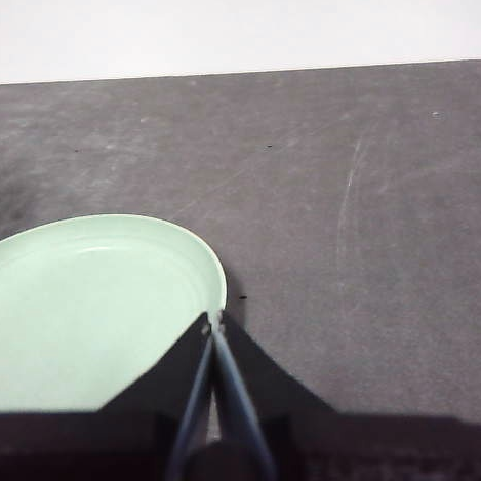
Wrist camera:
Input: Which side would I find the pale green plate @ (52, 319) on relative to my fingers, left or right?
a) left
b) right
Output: a)
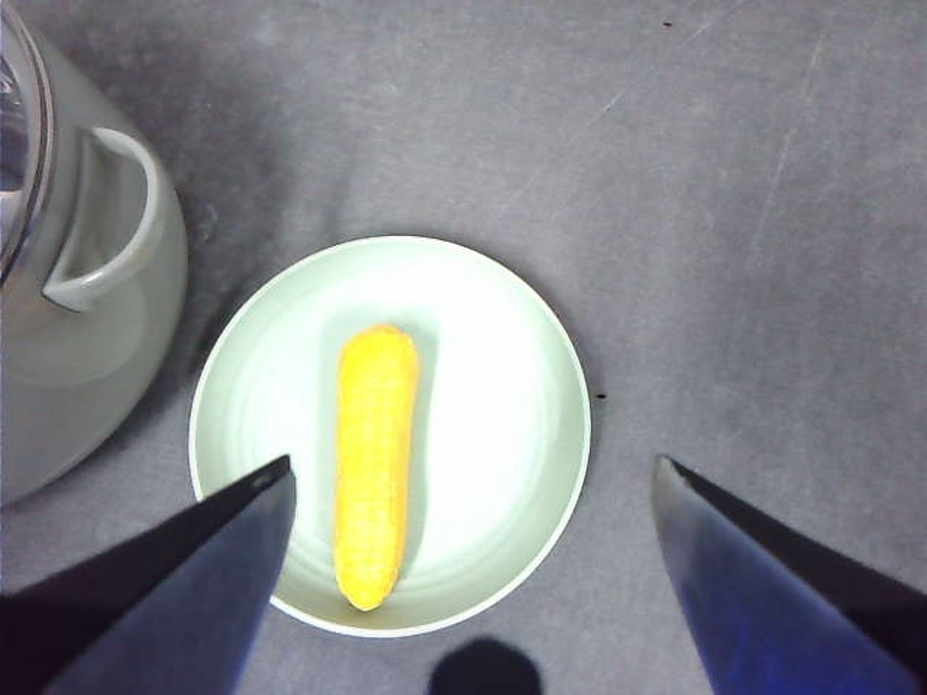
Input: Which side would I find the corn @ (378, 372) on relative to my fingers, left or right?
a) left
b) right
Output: a)
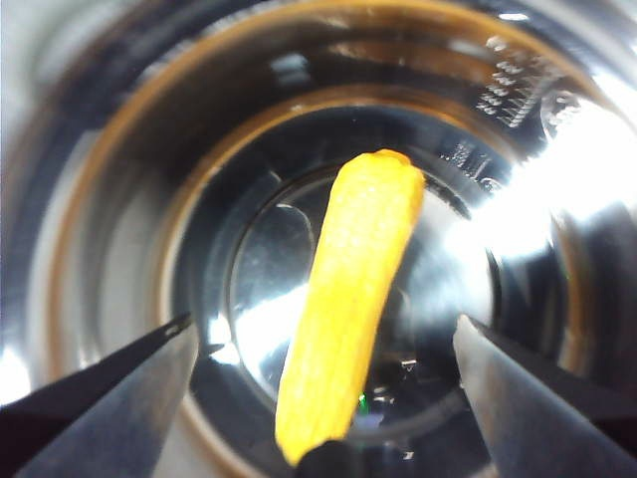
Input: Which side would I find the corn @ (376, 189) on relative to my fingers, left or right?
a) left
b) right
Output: b)
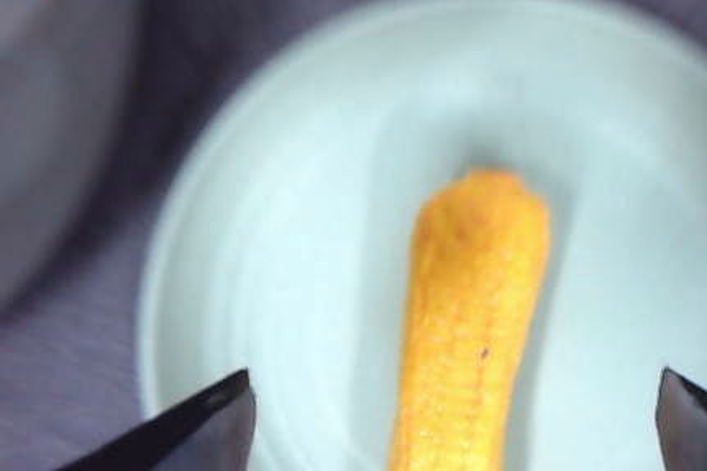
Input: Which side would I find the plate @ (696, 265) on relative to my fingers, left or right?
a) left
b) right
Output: b)
